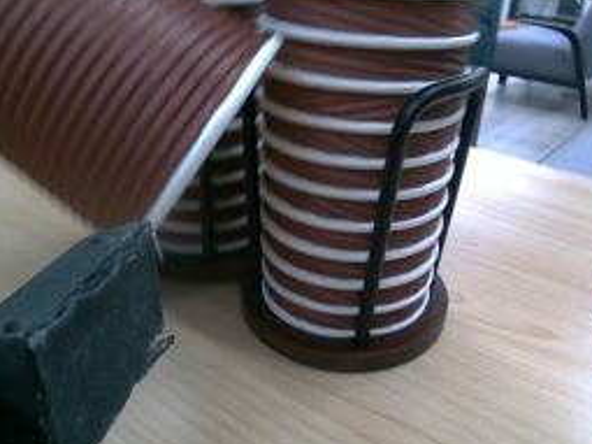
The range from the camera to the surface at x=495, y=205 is 0.38 m.
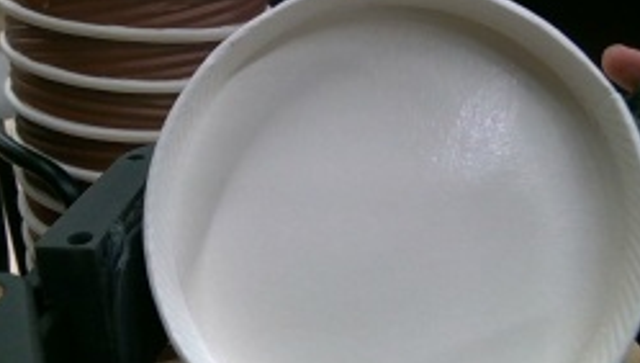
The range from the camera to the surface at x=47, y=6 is 0.15 m.
